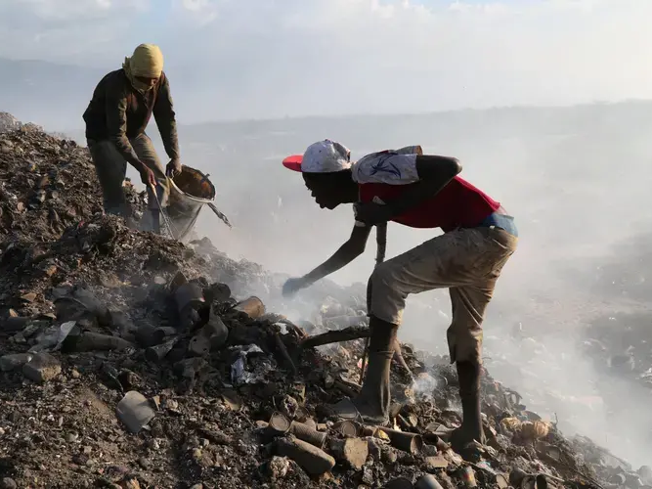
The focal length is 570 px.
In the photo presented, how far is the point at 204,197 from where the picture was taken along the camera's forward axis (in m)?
5.69

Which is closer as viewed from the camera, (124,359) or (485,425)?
(124,359)

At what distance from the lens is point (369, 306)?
2697 millimetres

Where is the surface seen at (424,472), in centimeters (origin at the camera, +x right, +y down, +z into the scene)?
(43, 100, 249)

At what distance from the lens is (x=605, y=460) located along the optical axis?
5121mm

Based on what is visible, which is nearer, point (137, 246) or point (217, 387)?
point (217, 387)

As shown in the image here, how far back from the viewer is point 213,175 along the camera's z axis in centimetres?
2459

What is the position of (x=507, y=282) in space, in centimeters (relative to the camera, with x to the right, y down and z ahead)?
(413, 85, 1284)

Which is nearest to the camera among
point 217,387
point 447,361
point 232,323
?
point 217,387

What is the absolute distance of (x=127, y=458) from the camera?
216cm

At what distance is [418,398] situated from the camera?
353 centimetres

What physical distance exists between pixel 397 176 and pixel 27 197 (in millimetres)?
4541

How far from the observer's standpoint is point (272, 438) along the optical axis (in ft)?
8.01

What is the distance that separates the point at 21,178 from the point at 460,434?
5.10 meters

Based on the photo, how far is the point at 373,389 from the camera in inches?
107

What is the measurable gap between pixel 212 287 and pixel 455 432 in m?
1.67

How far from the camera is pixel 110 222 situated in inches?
151

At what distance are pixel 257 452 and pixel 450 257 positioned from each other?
47.1 inches

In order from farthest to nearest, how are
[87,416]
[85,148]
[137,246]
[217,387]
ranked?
1. [85,148]
2. [137,246]
3. [217,387]
4. [87,416]

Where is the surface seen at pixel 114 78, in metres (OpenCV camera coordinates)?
(-1.68, -1.31, 4.49)

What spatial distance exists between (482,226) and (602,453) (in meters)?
3.65

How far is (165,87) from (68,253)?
6.28 ft
